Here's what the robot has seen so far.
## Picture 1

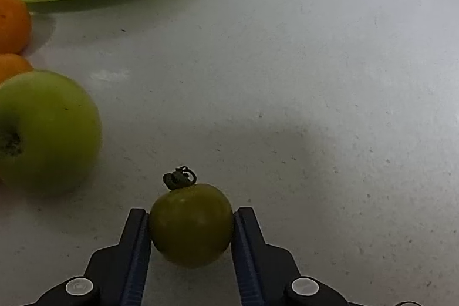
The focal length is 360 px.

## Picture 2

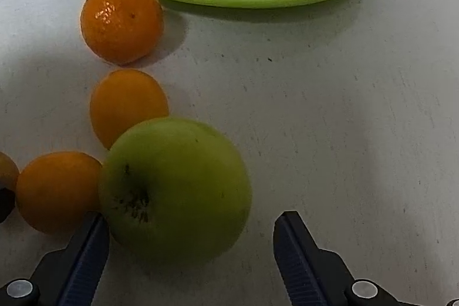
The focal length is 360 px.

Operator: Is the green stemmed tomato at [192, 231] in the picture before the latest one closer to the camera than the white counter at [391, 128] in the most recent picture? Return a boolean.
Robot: true
